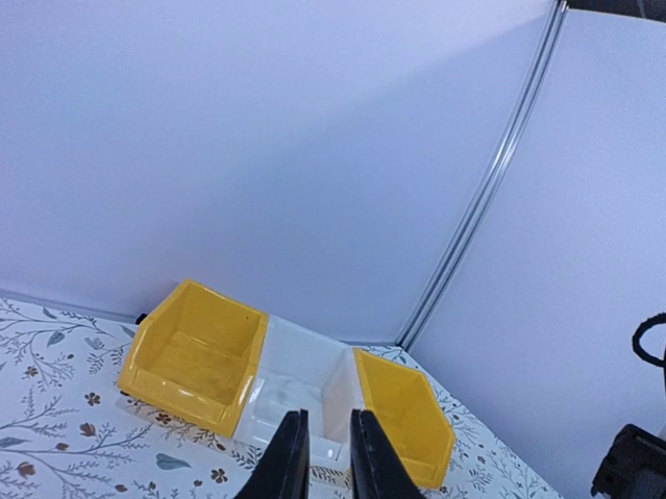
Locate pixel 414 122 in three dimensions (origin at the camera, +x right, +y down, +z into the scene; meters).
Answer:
(0.136, -0.212, 0.557)

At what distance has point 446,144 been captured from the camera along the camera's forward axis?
0.618 meters

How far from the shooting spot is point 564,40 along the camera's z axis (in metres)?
0.615

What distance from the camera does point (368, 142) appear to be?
20.75 inches

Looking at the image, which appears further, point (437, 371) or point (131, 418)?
point (437, 371)

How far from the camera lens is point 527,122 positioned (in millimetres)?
679

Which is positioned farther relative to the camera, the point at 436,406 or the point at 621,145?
the point at 621,145

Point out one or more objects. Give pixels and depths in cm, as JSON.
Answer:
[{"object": "white bin", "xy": [301, 384], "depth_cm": 46.2}, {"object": "yellow bin", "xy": [192, 352], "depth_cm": 41.7}]

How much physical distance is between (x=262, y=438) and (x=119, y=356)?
189mm

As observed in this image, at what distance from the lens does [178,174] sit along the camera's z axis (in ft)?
1.311

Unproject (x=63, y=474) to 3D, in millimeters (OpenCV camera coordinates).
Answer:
(-211, 178, 183)

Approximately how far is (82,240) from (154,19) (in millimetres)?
274

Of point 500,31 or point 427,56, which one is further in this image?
point 500,31

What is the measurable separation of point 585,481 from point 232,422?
1.931 ft

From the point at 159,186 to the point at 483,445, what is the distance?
0.618 m

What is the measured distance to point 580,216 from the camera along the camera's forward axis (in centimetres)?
56.0

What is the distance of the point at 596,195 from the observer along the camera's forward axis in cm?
53.9

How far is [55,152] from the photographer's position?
0.305m
